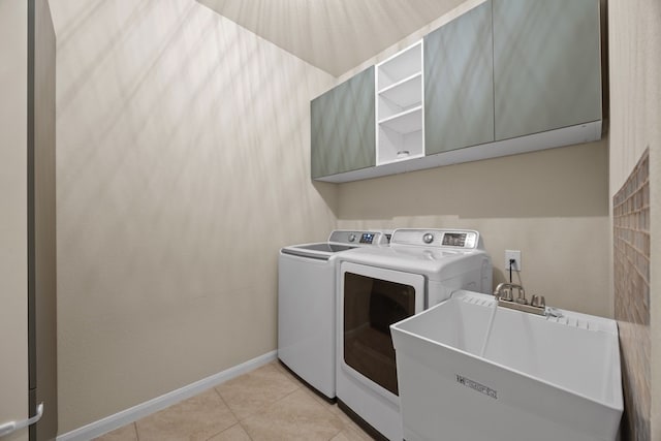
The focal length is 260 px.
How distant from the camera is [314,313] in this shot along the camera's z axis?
1699 mm

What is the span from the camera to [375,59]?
2.23m

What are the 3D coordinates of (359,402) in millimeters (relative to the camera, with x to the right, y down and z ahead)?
(163, 1005, 1420)

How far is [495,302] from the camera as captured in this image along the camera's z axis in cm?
107

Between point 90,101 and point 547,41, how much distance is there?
2.23 meters

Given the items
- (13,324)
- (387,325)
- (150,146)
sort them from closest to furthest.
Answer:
(13,324)
(387,325)
(150,146)

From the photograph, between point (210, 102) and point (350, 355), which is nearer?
point (350, 355)

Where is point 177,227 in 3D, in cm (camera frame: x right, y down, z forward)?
(-99, 5, 166)

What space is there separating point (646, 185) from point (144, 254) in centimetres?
198

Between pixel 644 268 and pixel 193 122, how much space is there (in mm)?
2055

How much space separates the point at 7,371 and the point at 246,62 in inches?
81.1

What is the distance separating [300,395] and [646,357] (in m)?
1.75

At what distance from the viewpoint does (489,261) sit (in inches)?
59.7

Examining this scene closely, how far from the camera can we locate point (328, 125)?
217cm

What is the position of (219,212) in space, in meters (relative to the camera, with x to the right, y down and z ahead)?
(-0.79, -0.06, 1.84)

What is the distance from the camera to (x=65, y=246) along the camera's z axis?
1.31 meters

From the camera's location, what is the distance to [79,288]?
1345 millimetres

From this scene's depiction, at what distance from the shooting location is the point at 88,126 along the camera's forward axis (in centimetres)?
136

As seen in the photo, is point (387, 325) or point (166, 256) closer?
point (387, 325)

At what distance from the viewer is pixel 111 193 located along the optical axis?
4.71ft

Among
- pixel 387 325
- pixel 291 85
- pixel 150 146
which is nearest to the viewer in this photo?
pixel 387 325

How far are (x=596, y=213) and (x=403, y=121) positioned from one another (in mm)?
1159

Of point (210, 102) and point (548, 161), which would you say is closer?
point (548, 161)
